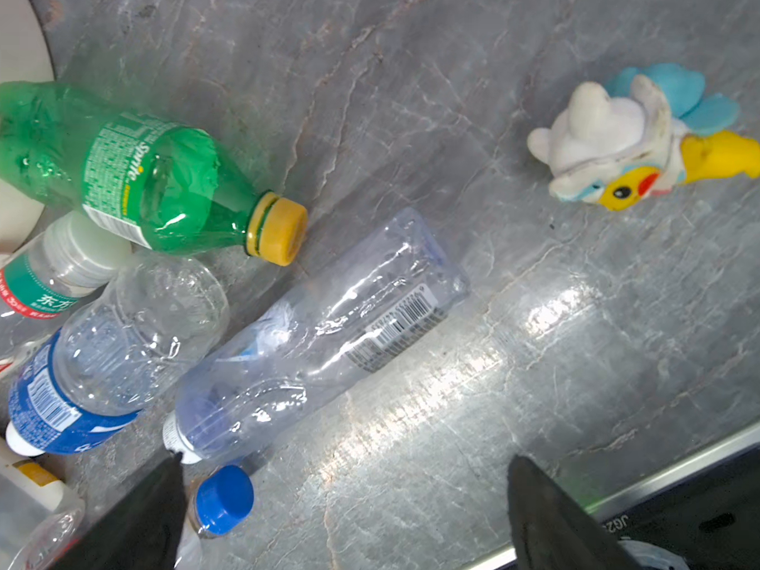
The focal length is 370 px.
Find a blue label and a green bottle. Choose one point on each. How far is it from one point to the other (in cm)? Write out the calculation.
Blue label: at (55, 426), depth: about 19.9 cm
Green bottle: at (148, 173), depth: about 16.6 cm
Difference in the image plane: about 13.6 cm
Depth difference = 19.9 - 16.6 = 3.3 cm
Distance = sqrt(difference in the image plane^2 + depth difference^2) = sqrt(13.6^2 + 3.3^2) = 14.0 cm
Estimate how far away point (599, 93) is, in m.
0.130
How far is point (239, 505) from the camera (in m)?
0.219
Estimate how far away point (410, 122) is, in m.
0.190
